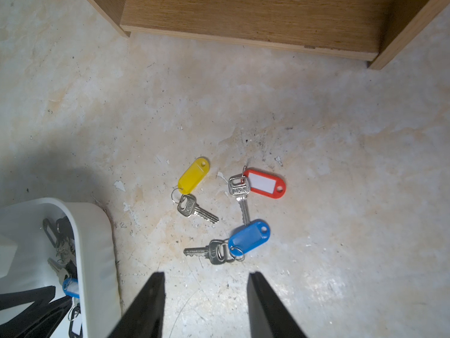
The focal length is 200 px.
Which way must you shift to be aligned with the red-tagged key near [268, 184]: left or right? Format: JSON
=> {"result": "right"}
From the tips of the fingers, how far forward along the approach axis is the blue-tagged key near [252, 236] in centimetres? Roughly is fine. Format: JSON
=> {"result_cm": 10}
What is the current distance between the fingertips and the yellow-tagged key near [196, 171] in centimetres? Roughly is fine. Format: JSON
=> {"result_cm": 16}
How far ahead of your fingertips is the red-tagged key near [268, 184], counting only the way the gripper faces in centimetres? Roughly is fine. Format: JSON
=> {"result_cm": 13}
Is the blue-tagged key near [252, 236] positioned to the left or right of the gripper in this frame? Format: JSON
=> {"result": "right"}
